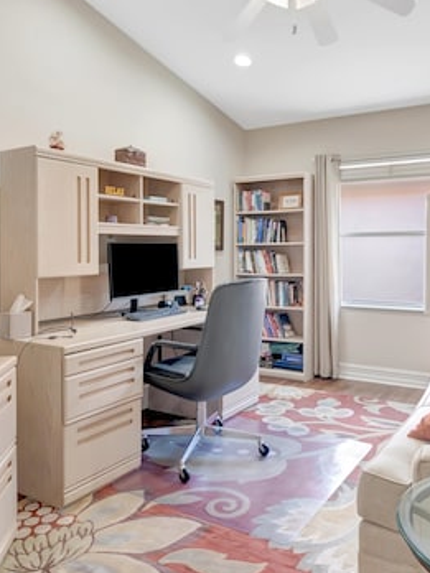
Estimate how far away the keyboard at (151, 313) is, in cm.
306.2
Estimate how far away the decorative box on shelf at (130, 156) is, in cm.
308.2
